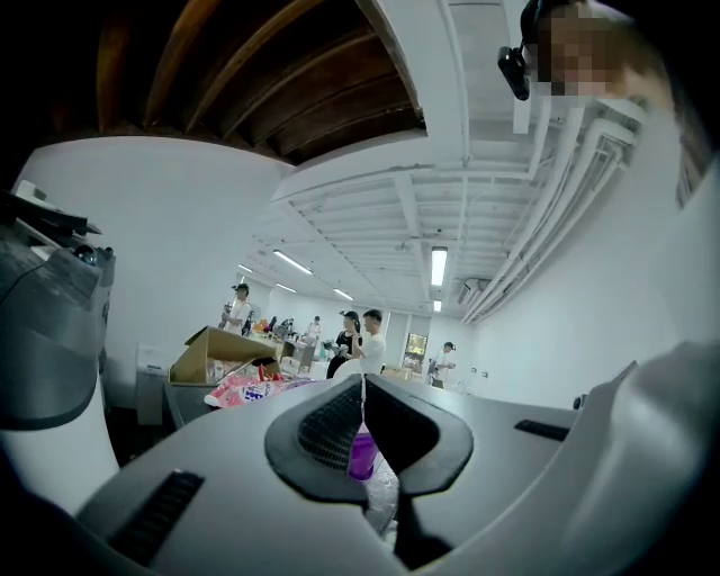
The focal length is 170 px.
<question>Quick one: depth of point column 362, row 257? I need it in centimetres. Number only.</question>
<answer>348</answer>
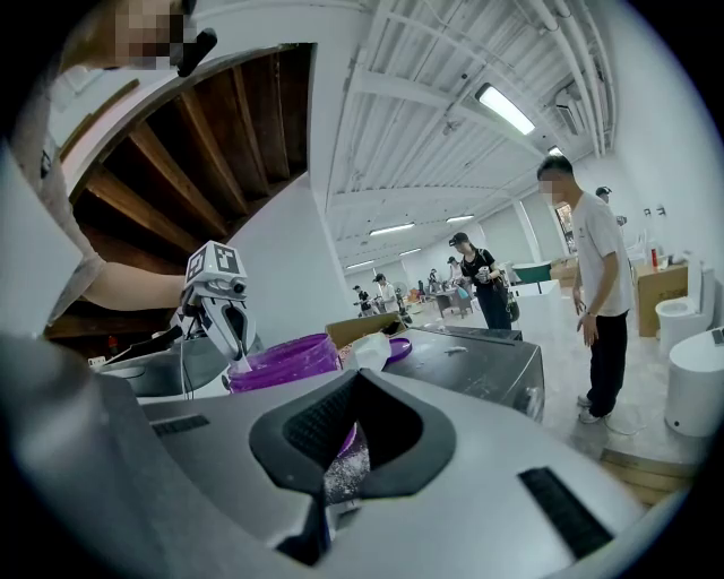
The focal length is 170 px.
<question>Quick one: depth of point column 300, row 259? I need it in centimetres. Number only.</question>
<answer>160</answer>
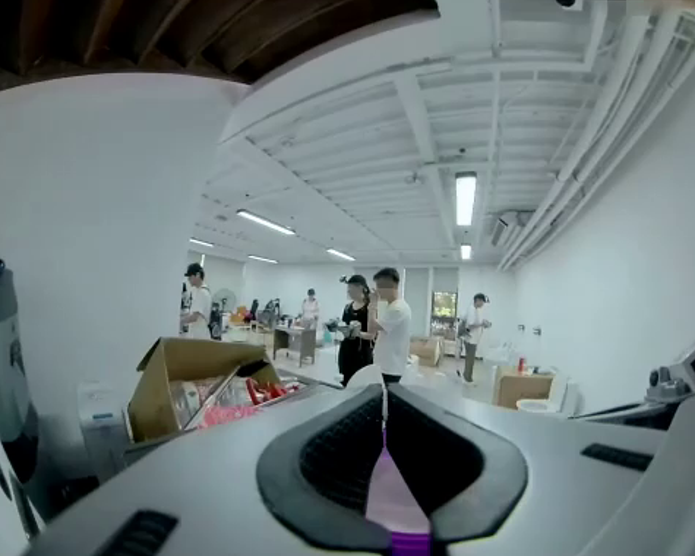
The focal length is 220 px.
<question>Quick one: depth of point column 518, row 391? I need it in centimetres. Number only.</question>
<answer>194</answer>
